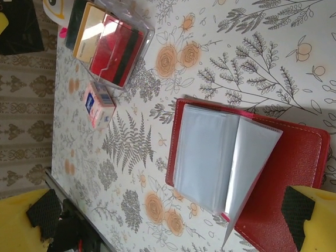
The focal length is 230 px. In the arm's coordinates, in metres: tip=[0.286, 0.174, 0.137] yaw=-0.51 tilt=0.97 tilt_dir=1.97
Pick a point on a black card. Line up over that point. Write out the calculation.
Black card: at (14, 11)
Spot straight below the gripper: (289, 166)
Error right in the image ≈ -0.265 m
Error up in the image ≈ 0.186 m
Image right, in the arm's axes = (cos(yaw), sin(yaw)) = (cos(-0.51), sin(-0.51)) = (0.873, -0.488)
Image up, in the arm's axes = (-sin(yaw), cos(yaw)) = (0.488, 0.873)
Move = error right · image right + error up · image up = -0.265 · (0.873, -0.488) + 0.186 · (0.488, 0.873) = (-0.141, 0.292) m
New position = tip + move = (0.286, 0.174) + (-0.141, 0.292) = (0.145, 0.466) m
Distance to move = √((-0.141)² + 0.292²) = 0.324 m
Already lined up (within 0.02 m)? 0.324 ≥ 0.02, so no
